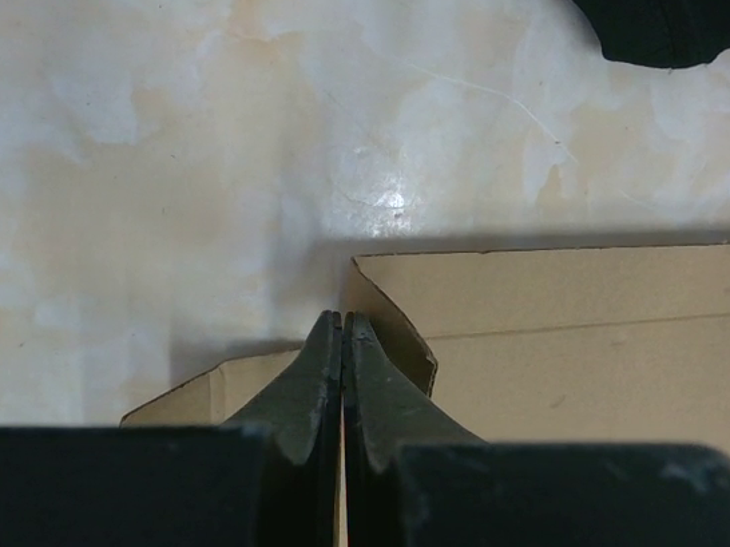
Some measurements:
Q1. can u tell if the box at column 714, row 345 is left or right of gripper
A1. right

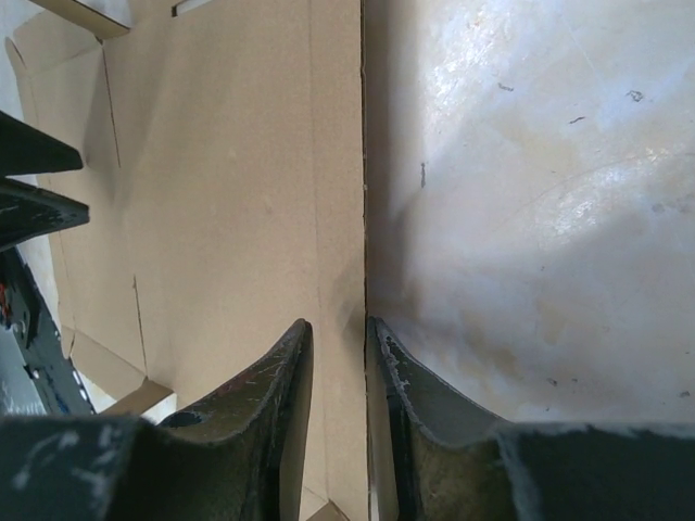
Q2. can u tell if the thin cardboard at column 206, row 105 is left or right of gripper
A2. left

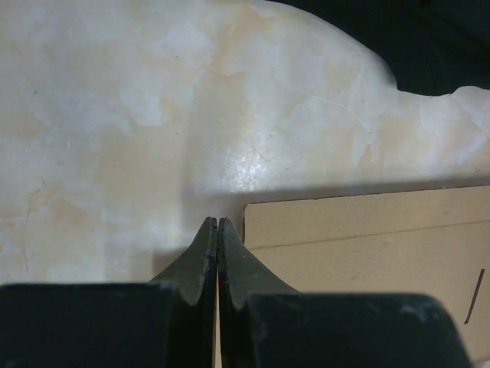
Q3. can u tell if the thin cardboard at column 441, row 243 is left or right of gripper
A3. right

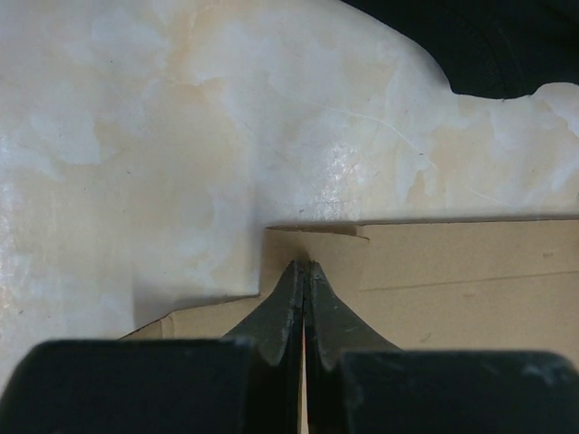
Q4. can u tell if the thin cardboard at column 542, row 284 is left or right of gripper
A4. right

